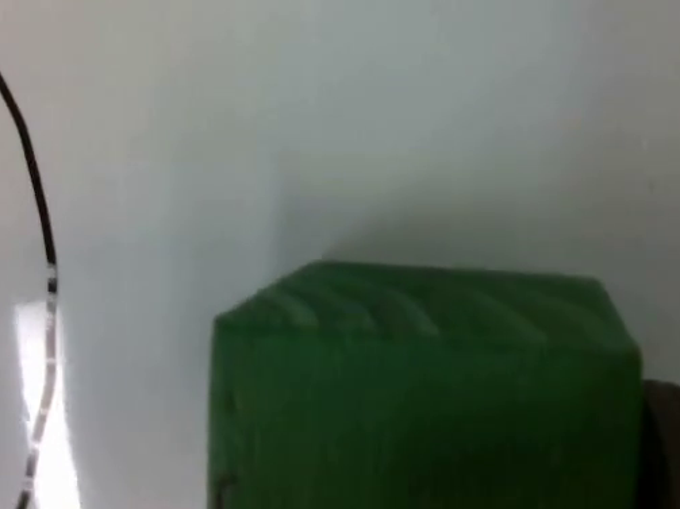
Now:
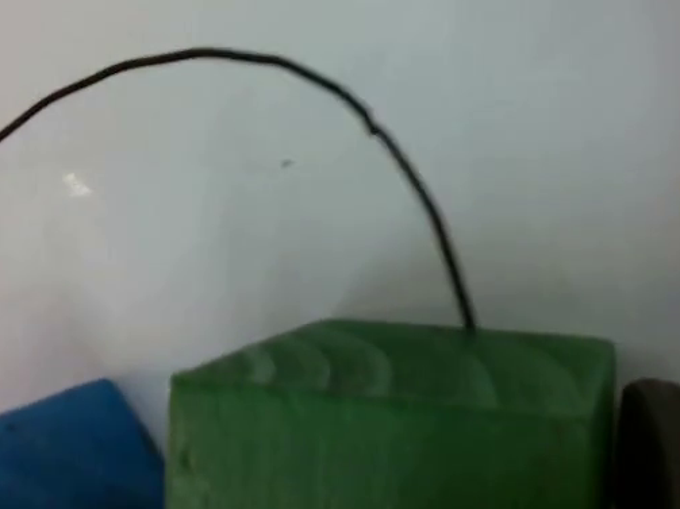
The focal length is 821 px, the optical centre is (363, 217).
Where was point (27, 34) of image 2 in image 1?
out of view
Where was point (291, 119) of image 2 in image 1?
out of view
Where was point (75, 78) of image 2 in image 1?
out of view
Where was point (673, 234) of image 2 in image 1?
[212, 151]
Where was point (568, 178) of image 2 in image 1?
[132, 97]
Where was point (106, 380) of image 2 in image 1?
out of view
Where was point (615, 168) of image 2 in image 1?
[170, 90]
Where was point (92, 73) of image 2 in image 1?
out of view
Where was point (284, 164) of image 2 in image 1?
out of view
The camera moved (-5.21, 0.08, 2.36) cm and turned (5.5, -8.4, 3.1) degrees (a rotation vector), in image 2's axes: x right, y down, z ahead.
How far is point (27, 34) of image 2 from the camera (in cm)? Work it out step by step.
In image 1: out of view, so can't triangulate
Depth by eye: about 16.4 cm
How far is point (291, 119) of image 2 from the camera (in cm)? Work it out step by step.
In image 1: out of view, so can't triangulate
Depth by eye: about 14.6 cm
